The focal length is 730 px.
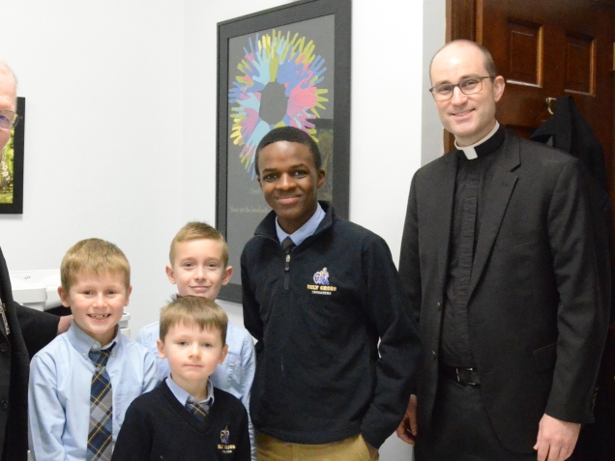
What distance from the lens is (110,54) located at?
10.2 feet

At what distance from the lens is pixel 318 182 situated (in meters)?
2.03

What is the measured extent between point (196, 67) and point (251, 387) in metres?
1.73

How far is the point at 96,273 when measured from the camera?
182 cm

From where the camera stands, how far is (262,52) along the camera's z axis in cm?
288

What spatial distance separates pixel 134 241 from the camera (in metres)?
3.20

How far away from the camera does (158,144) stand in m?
3.28

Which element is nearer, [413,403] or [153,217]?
[413,403]

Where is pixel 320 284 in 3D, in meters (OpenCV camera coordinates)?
(0.03, 0.15, 1.96)

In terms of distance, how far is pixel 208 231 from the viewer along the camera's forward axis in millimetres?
2058

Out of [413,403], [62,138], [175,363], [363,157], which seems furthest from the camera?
[62,138]

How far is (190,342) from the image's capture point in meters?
1.76

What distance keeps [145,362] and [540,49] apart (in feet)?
5.53

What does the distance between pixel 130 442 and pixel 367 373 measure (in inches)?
25.6

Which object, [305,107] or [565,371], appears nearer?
[565,371]

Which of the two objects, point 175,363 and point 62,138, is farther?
point 62,138

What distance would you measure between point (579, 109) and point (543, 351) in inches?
47.1

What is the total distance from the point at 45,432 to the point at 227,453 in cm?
46

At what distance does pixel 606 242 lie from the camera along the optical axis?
228 cm

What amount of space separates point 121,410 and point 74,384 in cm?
14

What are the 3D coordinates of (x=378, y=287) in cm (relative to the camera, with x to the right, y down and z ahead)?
(19, 15, 195)

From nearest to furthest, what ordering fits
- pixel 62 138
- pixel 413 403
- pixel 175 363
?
pixel 175 363
pixel 413 403
pixel 62 138

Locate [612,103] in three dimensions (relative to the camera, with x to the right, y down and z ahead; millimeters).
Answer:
(1158, -483, 2890)
